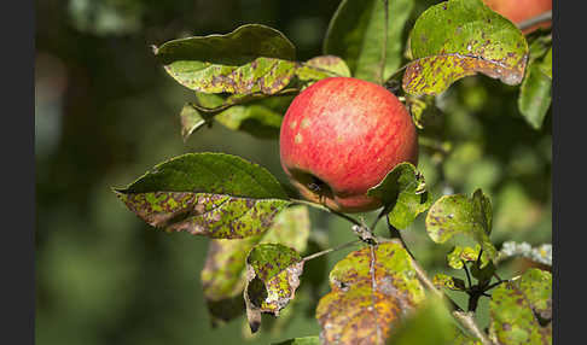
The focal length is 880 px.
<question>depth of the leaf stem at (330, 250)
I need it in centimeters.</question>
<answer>43.6cm.</answer>
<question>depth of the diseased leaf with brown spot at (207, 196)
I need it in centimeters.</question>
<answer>43.3cm.</answer>
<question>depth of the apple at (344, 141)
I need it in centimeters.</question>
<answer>42.1cm.</answer>
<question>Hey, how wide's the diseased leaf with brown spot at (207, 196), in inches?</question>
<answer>1.6in</answer>
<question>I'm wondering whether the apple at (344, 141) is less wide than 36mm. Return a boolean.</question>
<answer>false</answer>
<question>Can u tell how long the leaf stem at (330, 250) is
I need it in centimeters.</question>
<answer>Best guess, 3.0cm.</answer>
